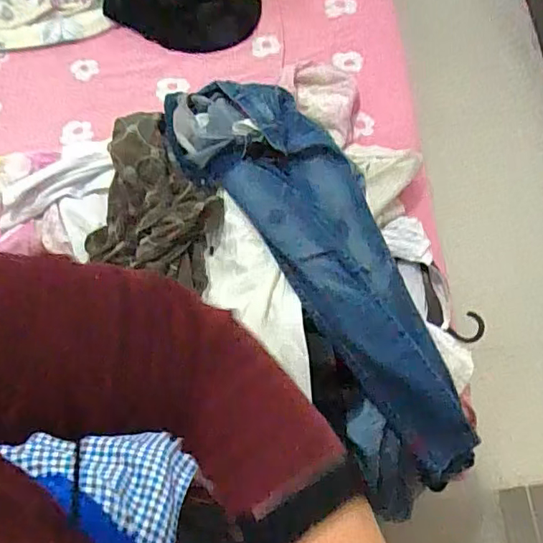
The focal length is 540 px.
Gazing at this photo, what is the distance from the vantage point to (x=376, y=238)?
1043 millimetres

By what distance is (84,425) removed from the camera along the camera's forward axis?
0.255 meters

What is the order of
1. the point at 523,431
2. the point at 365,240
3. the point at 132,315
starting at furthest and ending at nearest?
the point at 523,431 > the point at 365,240 > the point at 132,315

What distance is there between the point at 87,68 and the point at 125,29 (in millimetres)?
166

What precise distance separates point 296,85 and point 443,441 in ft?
2.721

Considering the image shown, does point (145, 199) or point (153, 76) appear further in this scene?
point (153, 76)

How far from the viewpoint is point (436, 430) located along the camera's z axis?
90.3 cm

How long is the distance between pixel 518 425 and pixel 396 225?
1.036m

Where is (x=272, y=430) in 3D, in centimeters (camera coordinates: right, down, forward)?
(0.0, 8.1, 27.2)

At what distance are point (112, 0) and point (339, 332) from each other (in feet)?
3.603

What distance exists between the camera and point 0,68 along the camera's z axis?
146.3 centimetres

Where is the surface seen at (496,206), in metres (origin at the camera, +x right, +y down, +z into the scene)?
(0.826, -0.236, 1.967)

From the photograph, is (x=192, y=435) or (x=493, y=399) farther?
(x=493, y=399)

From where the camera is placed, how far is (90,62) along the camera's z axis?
1.377 m

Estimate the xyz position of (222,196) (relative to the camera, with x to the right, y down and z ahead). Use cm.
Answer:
(-9.4, -14.1, 102.2)

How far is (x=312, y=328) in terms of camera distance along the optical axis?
89.0 centimetres

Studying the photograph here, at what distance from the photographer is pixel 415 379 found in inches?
34.83

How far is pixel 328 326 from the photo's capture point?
88.3cm

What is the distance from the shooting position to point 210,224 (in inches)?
39.69

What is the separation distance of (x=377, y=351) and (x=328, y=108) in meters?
0.564

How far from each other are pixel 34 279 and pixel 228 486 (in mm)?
140

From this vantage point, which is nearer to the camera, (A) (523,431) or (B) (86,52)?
(B) (86,52)

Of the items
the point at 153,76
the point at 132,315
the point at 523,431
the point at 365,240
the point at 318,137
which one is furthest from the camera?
the point at 523,431
